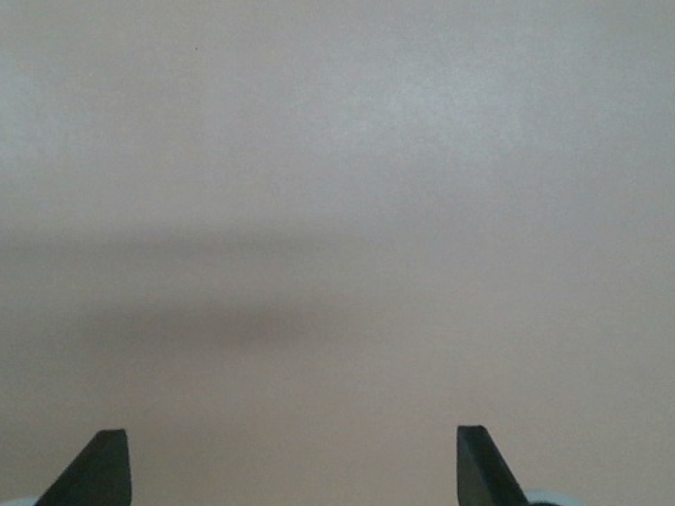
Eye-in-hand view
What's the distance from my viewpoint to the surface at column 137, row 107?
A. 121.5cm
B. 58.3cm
B.
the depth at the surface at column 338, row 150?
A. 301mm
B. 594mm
B.
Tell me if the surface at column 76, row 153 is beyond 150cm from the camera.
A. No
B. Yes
A.
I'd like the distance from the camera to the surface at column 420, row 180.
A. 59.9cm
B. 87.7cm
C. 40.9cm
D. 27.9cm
A.
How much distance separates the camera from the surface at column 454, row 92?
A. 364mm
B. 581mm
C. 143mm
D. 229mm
B.
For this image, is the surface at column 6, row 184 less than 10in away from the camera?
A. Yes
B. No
B.
